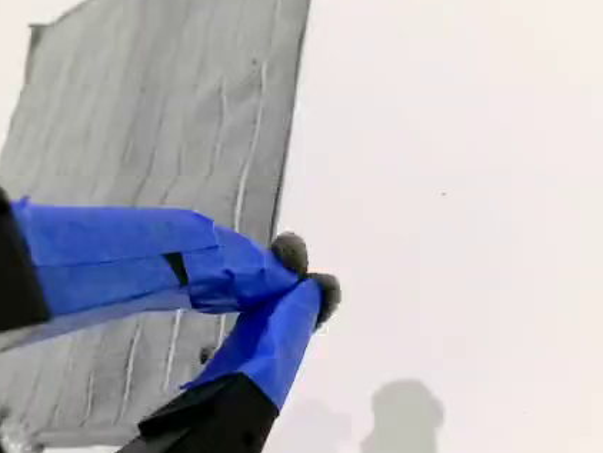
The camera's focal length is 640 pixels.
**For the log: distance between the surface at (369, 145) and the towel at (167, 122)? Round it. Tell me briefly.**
Best guess: 14 cm.

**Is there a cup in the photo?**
No, there's no cup.

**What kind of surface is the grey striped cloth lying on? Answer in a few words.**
A plain white surface

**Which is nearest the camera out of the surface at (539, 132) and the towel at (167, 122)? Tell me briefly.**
The surface at (539, 132), by the look of it.

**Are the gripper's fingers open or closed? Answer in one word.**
Closed

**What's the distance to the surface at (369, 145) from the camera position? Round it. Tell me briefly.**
About 23 cm from the camera.

